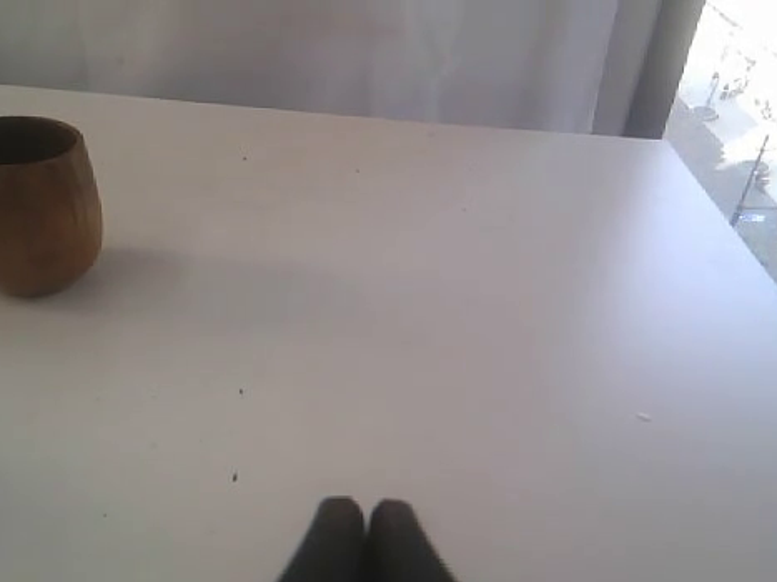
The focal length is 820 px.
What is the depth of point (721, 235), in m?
0.57
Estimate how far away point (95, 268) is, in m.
0.47
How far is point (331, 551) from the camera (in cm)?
9.8
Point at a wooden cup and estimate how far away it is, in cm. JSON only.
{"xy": [20, 187], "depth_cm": 39.7}
